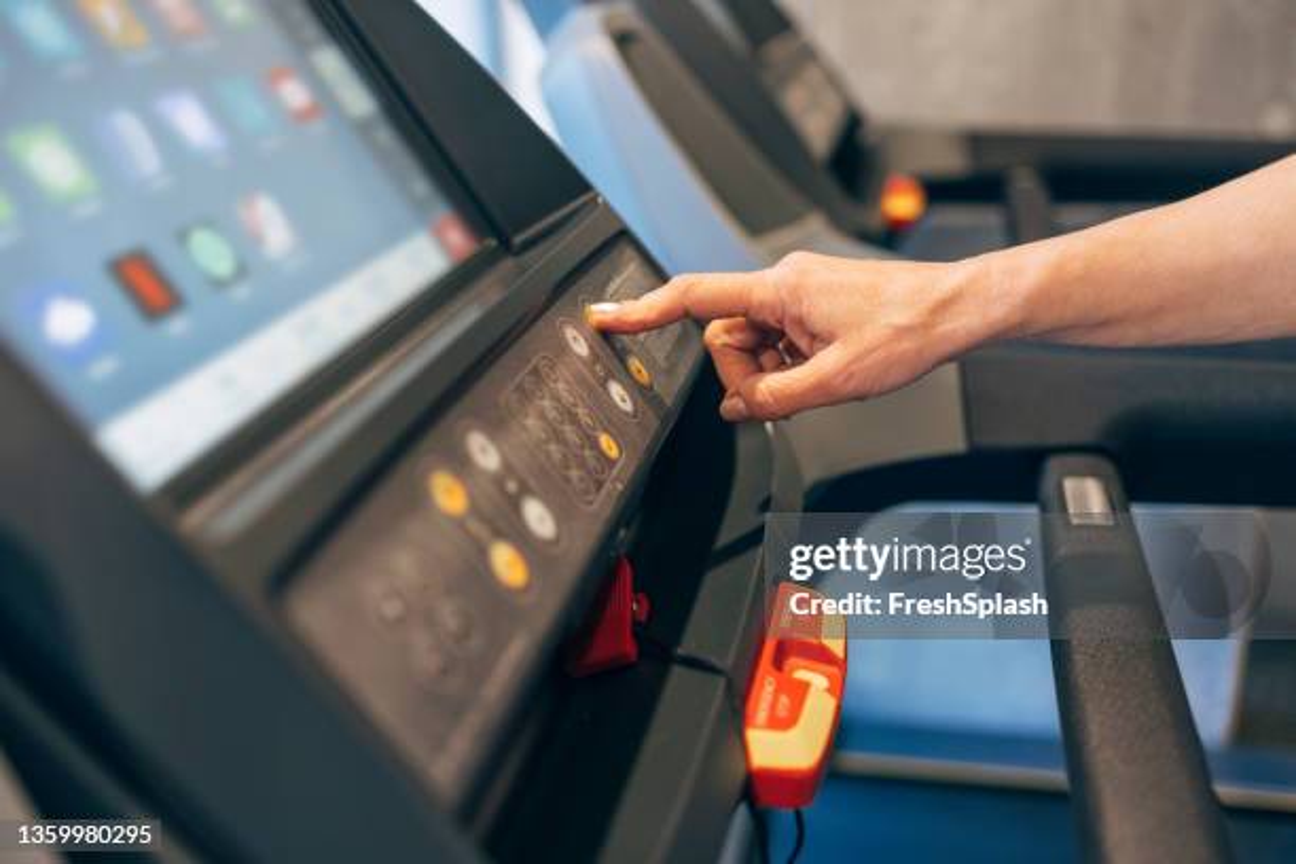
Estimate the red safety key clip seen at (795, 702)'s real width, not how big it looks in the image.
4.0 centimetres.
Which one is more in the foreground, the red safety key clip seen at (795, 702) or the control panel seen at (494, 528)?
The control panel.
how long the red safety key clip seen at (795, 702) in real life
9.5 centimetres.
